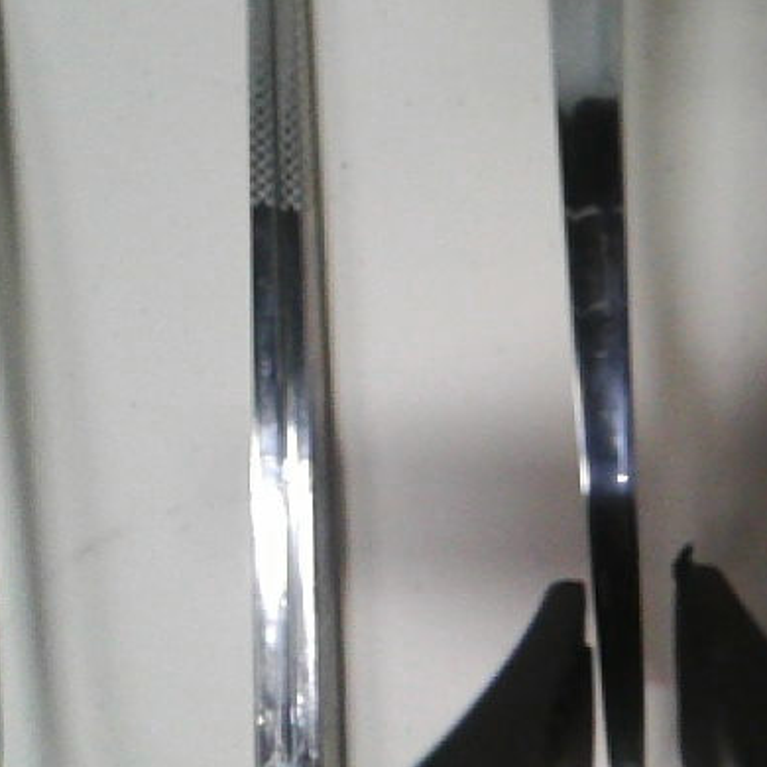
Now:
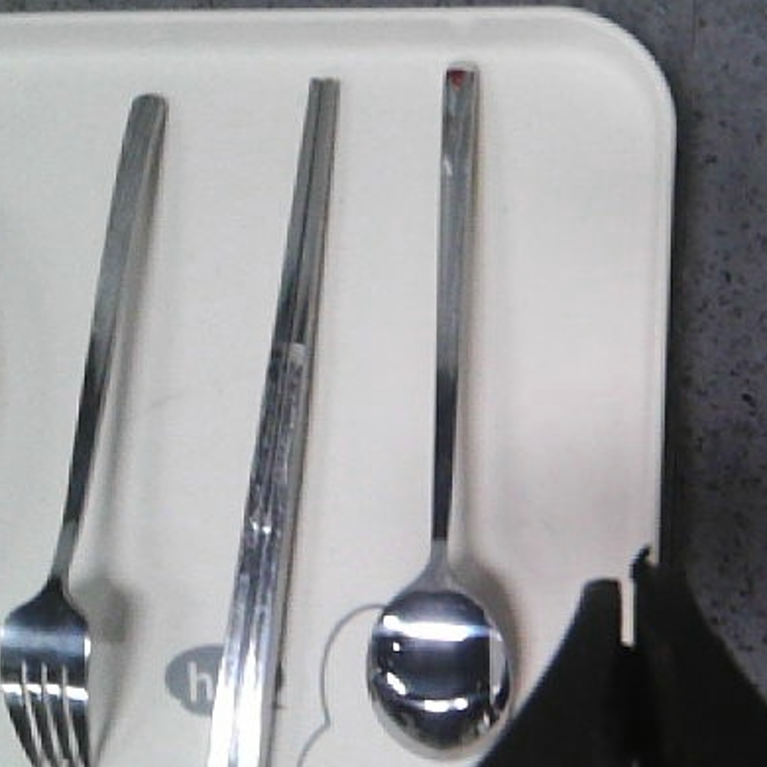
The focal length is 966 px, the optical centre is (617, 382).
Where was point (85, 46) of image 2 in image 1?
out of view
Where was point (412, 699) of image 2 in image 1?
out of view
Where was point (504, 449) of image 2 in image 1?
hidden
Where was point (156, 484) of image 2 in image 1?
[109, 685]
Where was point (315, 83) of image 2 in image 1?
out of view
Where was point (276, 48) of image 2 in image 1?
out of view
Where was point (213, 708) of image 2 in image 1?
out of view
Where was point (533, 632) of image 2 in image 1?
out of view
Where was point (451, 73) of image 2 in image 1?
out of view
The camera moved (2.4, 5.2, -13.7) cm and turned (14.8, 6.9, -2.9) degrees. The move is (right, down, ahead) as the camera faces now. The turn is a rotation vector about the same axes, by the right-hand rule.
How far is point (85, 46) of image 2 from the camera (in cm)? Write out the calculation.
Match in image 1: out of view, so can't triangulate
Depth by eye ≈ 27.8 cm
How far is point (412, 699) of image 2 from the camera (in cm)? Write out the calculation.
Match in image 1: out of view, so can't triangulate
Depth by eye ≈ 24.7 cm
